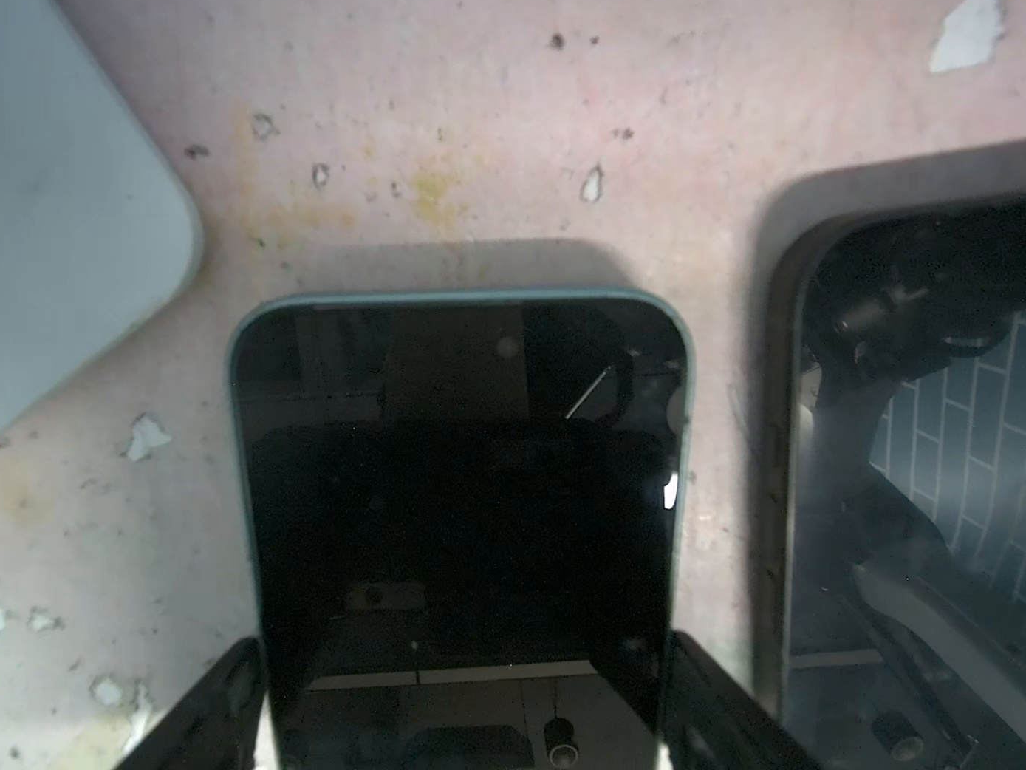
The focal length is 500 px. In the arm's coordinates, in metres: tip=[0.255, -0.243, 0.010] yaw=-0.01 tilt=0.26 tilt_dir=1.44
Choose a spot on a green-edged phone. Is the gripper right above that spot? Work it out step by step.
Green-edged phone: pixel (458, 497)
Going straight down, the gripper lands at: (452, 657)
Gap right in the image ~ 0.001 m
Gap up in the image ~ 0.033 m
Image right, in the arm's axes = (cos(yaw), sin(yaw)) = (cos(-0.01), sin(-0.01)) = (1.000, -0.010)
Image up, in the arm's axes = (-sin(yaw), cos(yaw)) = (0.010, 1.000)
Move = gap right * image right + gap up * image up = 0.001 * (1.000, -0.010) + 0.033 * (0.010, 1.000) = (0.001, 0.033) m
New position = tip + move = (0.255, -0.243) + (0.001, 0.033) = (0.256, -0.210) m
Distance to move = sqrt(0.001**2 + 0.033**2) = 0.033 m
Lined up (within 0.02 m)? 0.033 >= 0.02, so no
